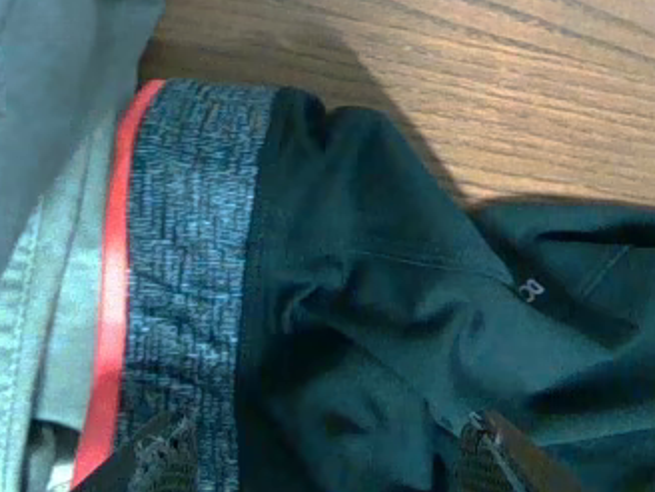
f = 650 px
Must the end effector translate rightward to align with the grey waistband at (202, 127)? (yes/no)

No.

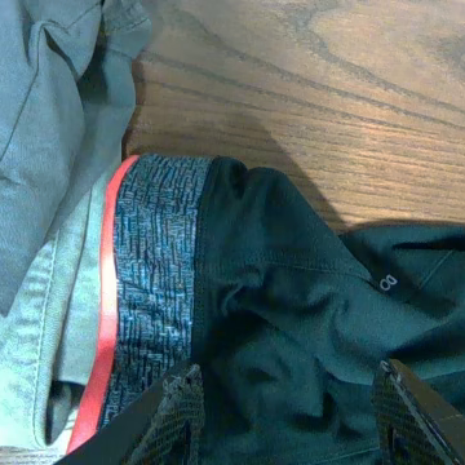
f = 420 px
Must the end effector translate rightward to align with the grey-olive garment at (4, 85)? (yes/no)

No.

